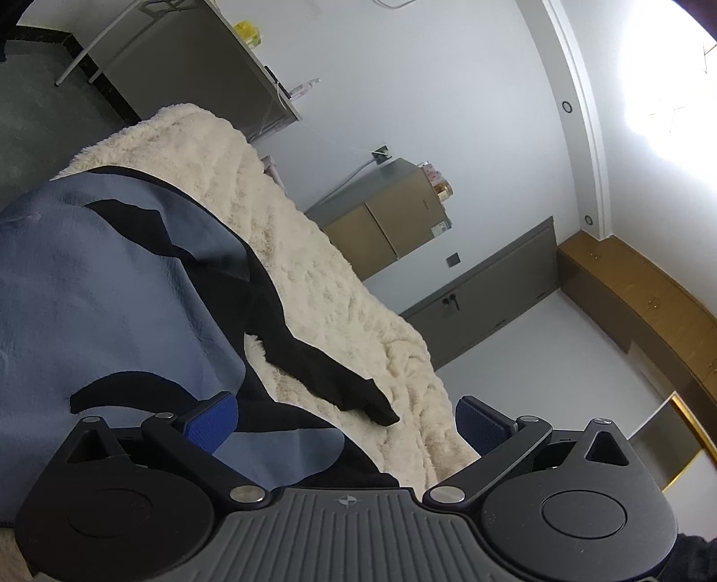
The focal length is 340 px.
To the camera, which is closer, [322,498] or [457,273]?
[322,498]

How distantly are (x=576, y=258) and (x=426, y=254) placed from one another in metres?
1.39

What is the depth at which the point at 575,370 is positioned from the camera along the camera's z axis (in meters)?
2.28

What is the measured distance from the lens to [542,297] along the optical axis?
2.83 meters

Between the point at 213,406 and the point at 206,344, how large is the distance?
167 mm

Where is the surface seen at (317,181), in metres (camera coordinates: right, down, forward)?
(-0.162, -0.792, 1.819)

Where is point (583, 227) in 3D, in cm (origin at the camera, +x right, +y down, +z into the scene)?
(209.7, -81.3, 235.7)

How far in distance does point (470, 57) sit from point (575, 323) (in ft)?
7.65

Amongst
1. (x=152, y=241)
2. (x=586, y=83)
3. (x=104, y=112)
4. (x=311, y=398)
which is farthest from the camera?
(x=586, y=83)

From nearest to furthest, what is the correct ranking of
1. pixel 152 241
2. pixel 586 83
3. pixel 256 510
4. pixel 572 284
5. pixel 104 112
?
pixel 256 510 → pixel 152 241 → pixel 104 112 → pixel 586 83 → pixel 572 284

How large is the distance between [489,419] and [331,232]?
160.2 centimetres

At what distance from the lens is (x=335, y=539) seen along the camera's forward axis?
0.159 feet

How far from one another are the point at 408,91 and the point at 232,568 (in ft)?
6.80

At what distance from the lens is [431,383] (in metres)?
1.06

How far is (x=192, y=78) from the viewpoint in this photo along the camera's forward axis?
1.31 metres

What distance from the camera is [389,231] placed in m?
1.68

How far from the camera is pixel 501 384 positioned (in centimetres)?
260.2

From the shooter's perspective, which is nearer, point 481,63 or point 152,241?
point 152,241

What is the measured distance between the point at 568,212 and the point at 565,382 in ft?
4.64

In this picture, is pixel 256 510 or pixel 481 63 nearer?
pixel 256 510

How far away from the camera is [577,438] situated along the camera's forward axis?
0.08 m

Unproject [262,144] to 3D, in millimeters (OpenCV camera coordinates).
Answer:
(-450, -952, 1618)

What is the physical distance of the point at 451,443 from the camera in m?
0.77
